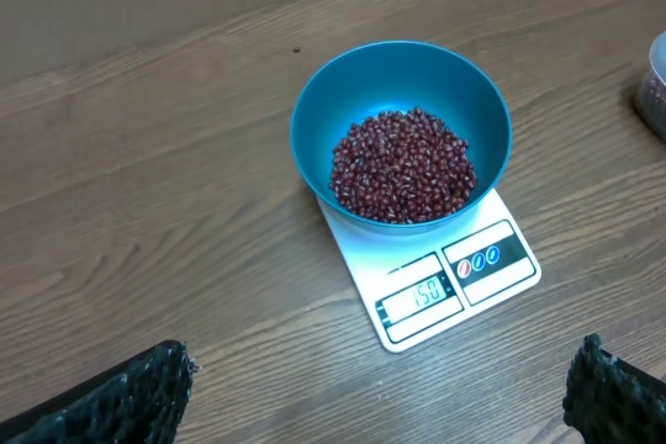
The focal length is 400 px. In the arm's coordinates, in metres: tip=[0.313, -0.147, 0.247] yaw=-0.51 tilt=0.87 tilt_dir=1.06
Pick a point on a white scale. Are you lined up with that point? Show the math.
White scale: at (434, 276)
Where the gripper would land, going straight down: (381, 390)
Error right in the image: about 0.043 m
Error up in the image: about 0.091 m
Image right, in the arm's axes = (cos(yaw), sin(yaw)) = (cos(-0.51), sin(-0.51)) = (0.873, -0.488)
Image up, in the arm's axes = (-sin(yaw), cos(yaw)) = (0.488, 0.873)
Move = error right * image right + error up * image up = 0.043 * (0.873, -0.488) + 0.091 * (0.488, 0.873) = (0.082, 0.058) m
New position = tip + move = (0.313, -0.147) + (0.082, 0.058) = (0.395, -0.089) m
Distance to move = sqrt(0.082^2 + 0.058^2) = 0.100 m
Lined up (within 0.02 m)? 0.100 >= 0.02, so no
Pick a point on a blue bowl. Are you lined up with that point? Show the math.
Blue bowl: at (392, 75)
Where the gripper would land, going straight down: (381, 390)
Error right in the image: about 0.006 m
Error up in the image: about 0.258 m
Image right, in the arm's axes = (cos(yaw), sin(yaw)) = (cos(-0.51), sin(-0.51)) = (0.873, -0.488)
Image up, in the arm's axes = (-sin(yaw), cos(yaw)) = (0.488, 0.873)
Move = error right * image right + error up * image up = 0.006 * (0.873, -0.488) + 0.258 * (0.488, 0.873) = (0.131, 0.222) m
New position = tip + move = (0.313, -0.147) + (0.131, 0.222) = (0.444, 0.075) m
Distance to move = sqrt(0.131^2 + 0.222^2) = 0.258 m
Lined up (within 0.02 m)? 0.258 >= 0.02, so no
